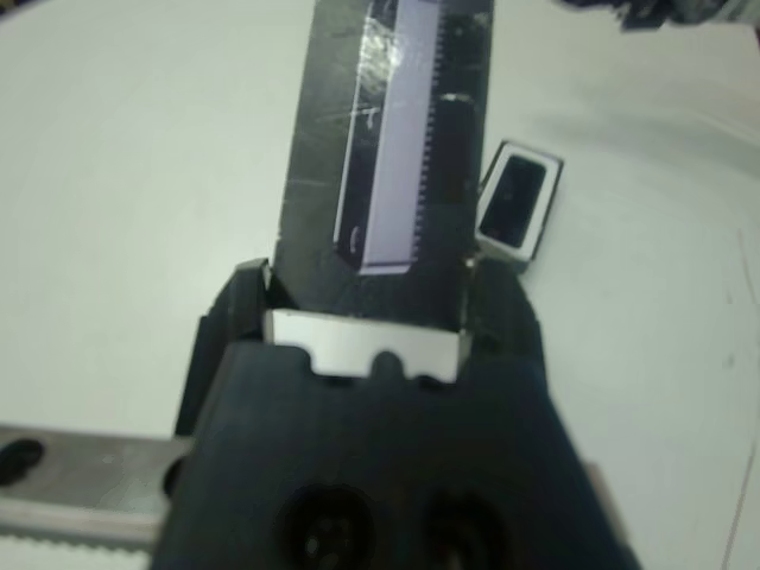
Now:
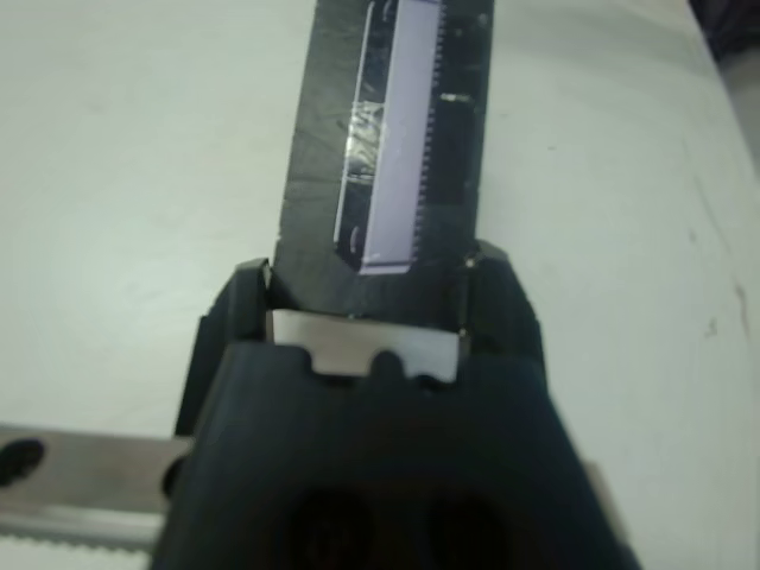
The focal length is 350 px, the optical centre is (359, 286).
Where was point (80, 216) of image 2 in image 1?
hidden
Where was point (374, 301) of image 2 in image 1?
moved
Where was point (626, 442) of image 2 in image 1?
[644, 419]
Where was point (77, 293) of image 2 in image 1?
hidden
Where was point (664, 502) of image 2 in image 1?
[667, 468]
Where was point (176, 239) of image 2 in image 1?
hidden
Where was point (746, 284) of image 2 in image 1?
out of view
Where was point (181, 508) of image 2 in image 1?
on the gripper
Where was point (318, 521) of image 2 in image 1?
on the gripper
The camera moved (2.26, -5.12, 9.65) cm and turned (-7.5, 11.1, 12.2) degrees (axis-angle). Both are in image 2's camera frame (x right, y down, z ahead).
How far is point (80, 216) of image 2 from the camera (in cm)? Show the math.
Same point in image 1: hidden, so can't triangulate
Depth by eye ≈ 16.0 cm
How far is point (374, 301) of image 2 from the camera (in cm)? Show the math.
Same point in image 1: it moved, so can't triangulate
Depth by eye ≈ 10.1 cm
